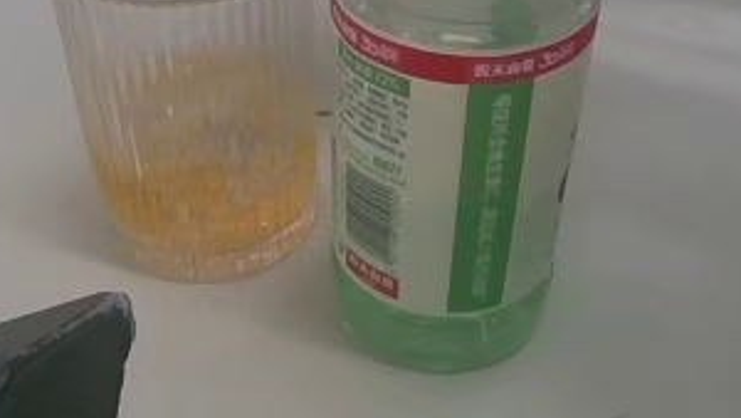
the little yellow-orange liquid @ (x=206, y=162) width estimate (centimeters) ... 6
